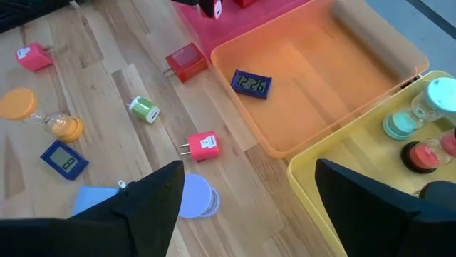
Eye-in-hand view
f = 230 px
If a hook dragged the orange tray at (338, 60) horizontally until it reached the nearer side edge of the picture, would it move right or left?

right

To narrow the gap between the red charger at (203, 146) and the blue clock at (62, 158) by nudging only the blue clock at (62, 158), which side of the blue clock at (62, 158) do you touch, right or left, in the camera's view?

left

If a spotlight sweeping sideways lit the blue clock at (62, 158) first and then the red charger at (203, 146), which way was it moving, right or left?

right

